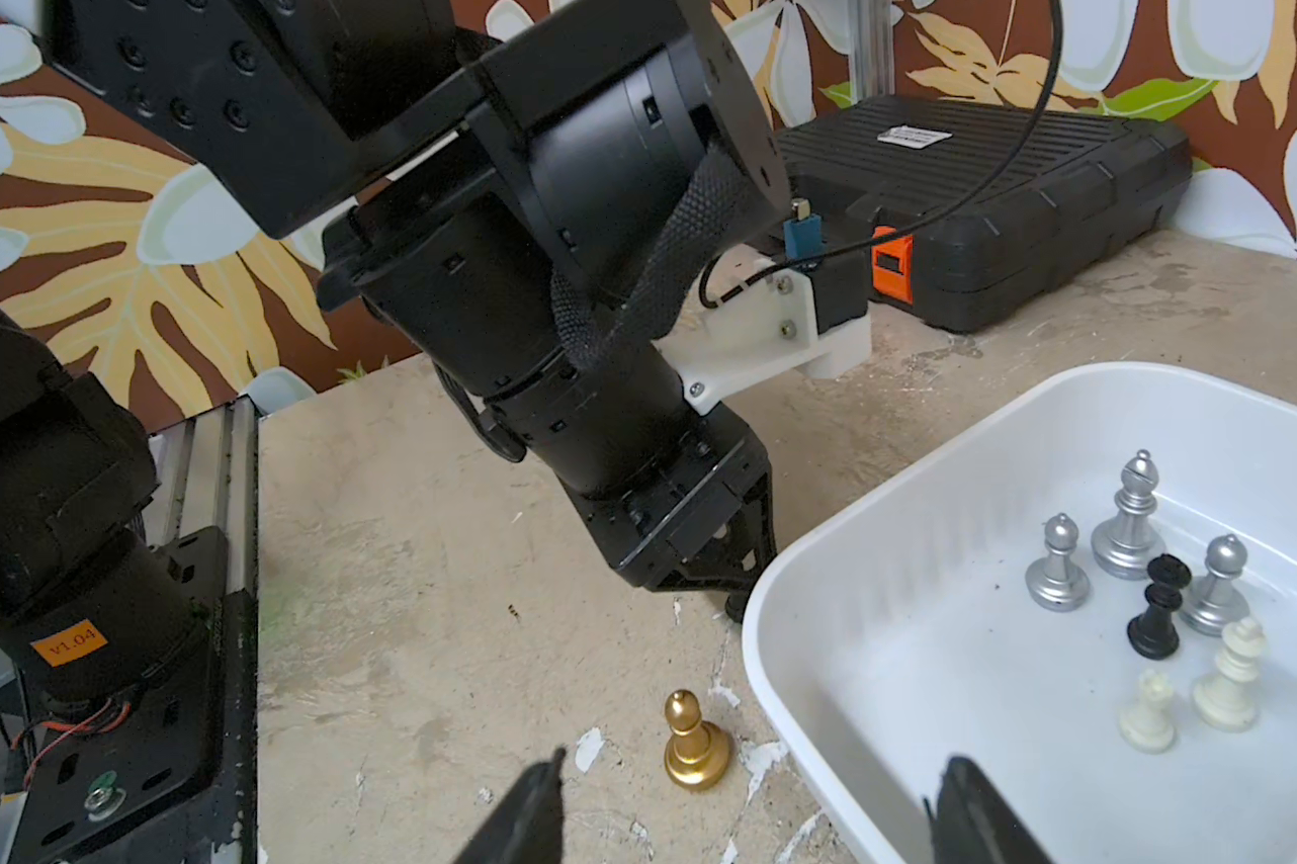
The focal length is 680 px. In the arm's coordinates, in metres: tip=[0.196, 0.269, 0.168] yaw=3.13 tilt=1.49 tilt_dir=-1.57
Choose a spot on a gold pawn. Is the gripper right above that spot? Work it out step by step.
Gold pawn: pixel (698, 754)
Where the gripper would land: below the image
Offset right in the image ≈ -0.042 m
Offset up in the image ≈ 0.104 m
Image right, in the arm's axes = (cos(yaw), sin(yaw)) = (cos(3.13), sin(3.13)) = (-1.000, 0.012)
Image up, in the arm's axes = (-sin(yaw), cos(yaw)) = (-0.012, -1.000)
Move = offset right × image right + offset up × image up = -0.042 × (-1.000, 0.012) + 0.104 × (-0.012, -1.000) = (0.041, -0.105) m
New position = tip + move = (0.196, 0.269) + (0.041, -0.105) = (0.237, 0.164) m
Distance to move = √(0.041² + (-0.105)²) = 0.113 m
Lined up (within 0.02 m)? 0.113 ≥ 0.02, so no
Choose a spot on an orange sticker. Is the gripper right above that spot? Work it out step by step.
Orange sticker: pixel (77, 640)
Where the gripper would land: below the image
Offset right in the image ≈ -0.328 m
Offset up in the image ≈ 0.156 m
Image right, in the arm's axes = (cos(yaw), sin(yaw)) = (cos(3.13), sin(3.13)) = (-1.000, 0.012)
Image up, in the arm's axes = (-sin(yaw), cos(yaw)) = (-0.012, -1.000)
Move = offset right × image right + offset up × image up = -0.328 × (-1.000, 0.012) + 0.156 × (-0.012, -1.000) = (0.326, -0.160) m
New position = tip + move = (0.196, 0.269) + (0.326, -0.160) = (0.522, 0.109) m
Distance to move = √(0.326² + (-0.160)²) = 0.363 m
Lined up (within 0.02 m)? 0.363 ≥ 0.02, so no
